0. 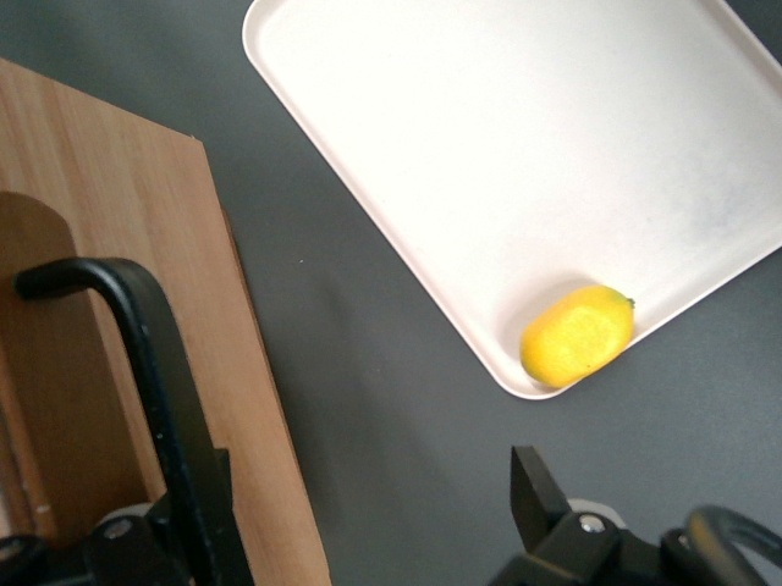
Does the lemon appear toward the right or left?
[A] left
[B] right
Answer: [B] right
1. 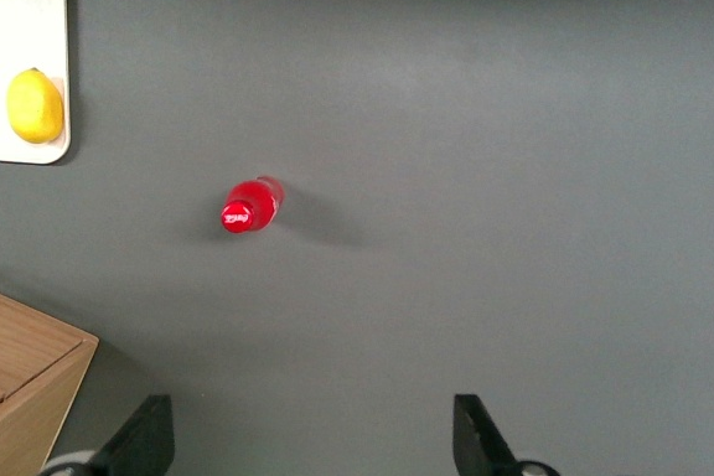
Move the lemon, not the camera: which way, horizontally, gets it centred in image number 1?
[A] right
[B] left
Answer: [A] right
